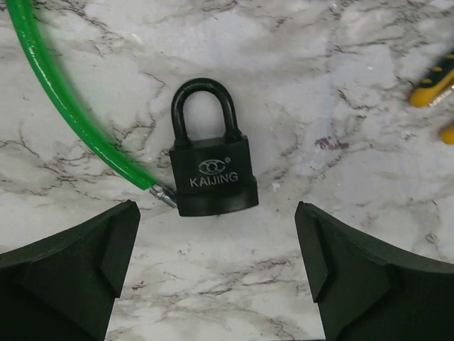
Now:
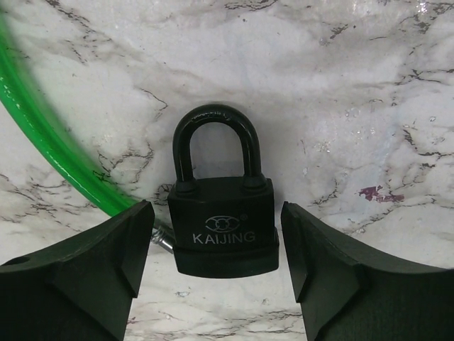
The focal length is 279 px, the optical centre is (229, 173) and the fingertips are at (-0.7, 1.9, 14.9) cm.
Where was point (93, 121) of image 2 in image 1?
[109, 100]
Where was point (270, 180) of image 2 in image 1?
[246, 136]
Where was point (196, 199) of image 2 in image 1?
[190, 150]
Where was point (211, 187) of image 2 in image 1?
[202, 143]
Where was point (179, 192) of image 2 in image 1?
[177, 146]
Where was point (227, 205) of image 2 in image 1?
[214, 151]
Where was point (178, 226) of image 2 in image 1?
[178, 174]
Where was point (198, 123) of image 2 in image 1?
[189, 92]
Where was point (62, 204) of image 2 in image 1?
[82, 174]
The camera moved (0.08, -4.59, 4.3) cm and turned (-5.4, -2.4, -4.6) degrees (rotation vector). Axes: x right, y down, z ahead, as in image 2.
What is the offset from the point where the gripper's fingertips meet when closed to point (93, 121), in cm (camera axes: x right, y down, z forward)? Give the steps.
In image 1: (109, 100)
Lens distortion: small
With the camera's turn undone = (109, 100) rotated by (5.4, 2.4, 4.6) degrees = (126, 63)
Disparity in y = 63 − 121 = -58 px
Pixels from centre = 63 − 173 = -110 px
Depth = (focal length × move down − pixels from centre × move ahead) ÷ disparity = (279 × (-4.59) − (-110) × 4.3) ÷ (-58) = (-1280.61 − (-473)) ÷ (-58) = -807.61 ÷ (-58) = 13.9 cm
Right of the camera = (x − centre x) × depth ÷ focal length = (93 − 229) × 13.9 ÷ 279 = -6.8 cm
Down from the camera = (y − centre y) × depth ÷ focal length = (121 − 173) × 13.9 ÷ 279 = -2.6 cm
Offset = (right, down, depth) − fingertips = (-6.8, -2.6, 13.9) − (-0.7, 1.9, 14.9) = (-6.1, -4.5, -1.0) cm
Between the fingers? no
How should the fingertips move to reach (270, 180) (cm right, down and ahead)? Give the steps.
In image 1: (246, 136)
Lens distortion: small
With the camera's turn undone = (246, 136) rotated by (5.4, 2.4, 4.6) degrees = (262, 111)
Disparity in y = 111 − 180 = -69 px
Pixels from centre = 111 − 173 = -62 px
Depth = (focal length × move down − pixels from centre × move ahead) ÷ disparity = (279 × (-4.59) − (-62) × 4.3) ÷ (-69) = (-1280.61 − (-266.6)) ÷ (-69) = -1014.01 ÷ (-69) = 14.7 cm
Right of the camera = (x − centre x) × depth ÷ focal length = (270 − 229) × 14.7 ÷ 279 = 2.2 cm
Down from the camera = (y − centre y) × depth ÷ focal length = (180 − 173) × 14.7 ÷ 279 = 0.4 cm
Offset = (right, down, depth) − fingertips = (2.2, 0.4, 14.7) − (-0.7, 1.9, 14.9) = (2.9, -1.5, -0.2) cm
Between the fingers? maybe
